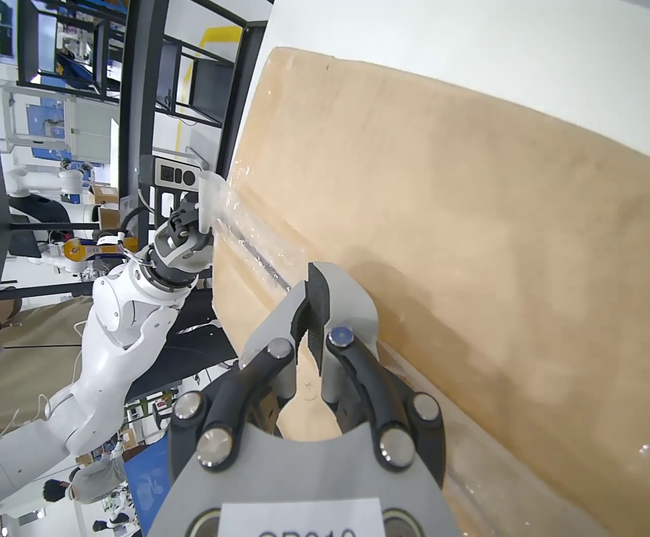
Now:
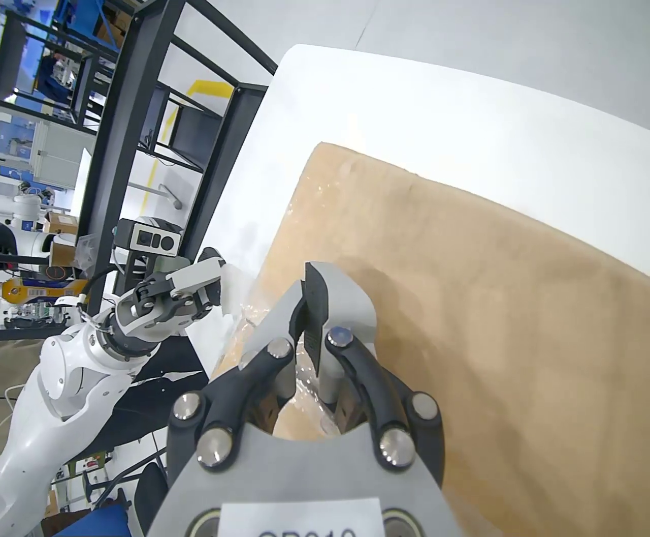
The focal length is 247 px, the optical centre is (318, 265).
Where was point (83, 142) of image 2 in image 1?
[109, 113]
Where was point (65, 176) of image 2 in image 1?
[100, 151]
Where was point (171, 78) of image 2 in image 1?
[182, 30]
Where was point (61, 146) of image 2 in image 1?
[91, 121]
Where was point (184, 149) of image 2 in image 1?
[203, 106]
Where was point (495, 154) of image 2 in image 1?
[493, 57]
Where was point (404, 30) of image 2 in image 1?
out of view
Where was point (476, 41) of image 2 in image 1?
out of view
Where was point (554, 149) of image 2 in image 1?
[551, 44]
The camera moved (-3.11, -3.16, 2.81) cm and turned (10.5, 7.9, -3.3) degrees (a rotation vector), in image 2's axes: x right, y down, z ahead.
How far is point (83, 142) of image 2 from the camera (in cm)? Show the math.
Match in image 1: (109, 113)
Lens distortion: too large to triangulate
Estimated depth: about 254.5 cm
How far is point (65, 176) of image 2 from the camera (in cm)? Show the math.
Match in image 1: (100, 151)
Lens distortion: too large to triangulate
Estimated depth: about 250.4 cm
